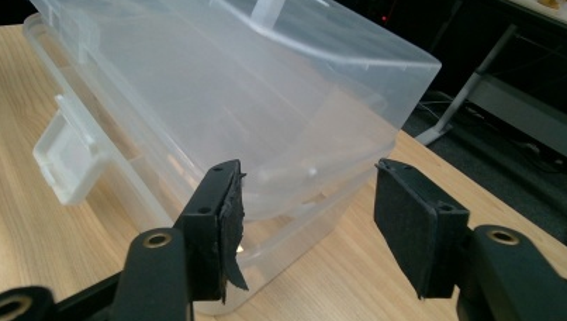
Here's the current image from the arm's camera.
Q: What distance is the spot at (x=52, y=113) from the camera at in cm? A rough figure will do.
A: 35
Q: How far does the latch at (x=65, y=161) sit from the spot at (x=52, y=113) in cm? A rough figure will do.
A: 16
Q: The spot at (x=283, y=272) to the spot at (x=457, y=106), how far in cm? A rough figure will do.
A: 157
